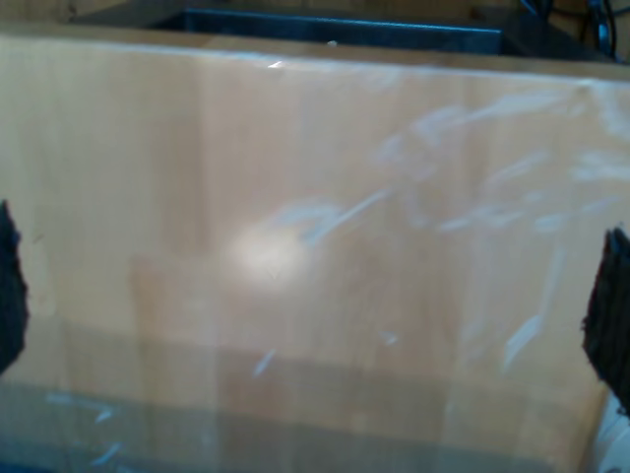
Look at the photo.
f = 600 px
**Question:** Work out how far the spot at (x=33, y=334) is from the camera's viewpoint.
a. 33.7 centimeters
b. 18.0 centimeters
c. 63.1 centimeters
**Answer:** a. 33.7 centimeters

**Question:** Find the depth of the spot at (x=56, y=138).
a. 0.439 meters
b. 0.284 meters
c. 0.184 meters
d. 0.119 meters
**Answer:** b. 0.284 meters

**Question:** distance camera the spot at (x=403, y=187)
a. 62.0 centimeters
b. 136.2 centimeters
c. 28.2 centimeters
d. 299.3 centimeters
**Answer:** c. 28.2 centimeters

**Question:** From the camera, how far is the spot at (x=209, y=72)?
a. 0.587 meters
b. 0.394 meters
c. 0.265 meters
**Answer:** c. 0.265 meters

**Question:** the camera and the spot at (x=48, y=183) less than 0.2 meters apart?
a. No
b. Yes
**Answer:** a. No

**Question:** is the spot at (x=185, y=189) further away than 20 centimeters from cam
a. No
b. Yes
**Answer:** b. Yes

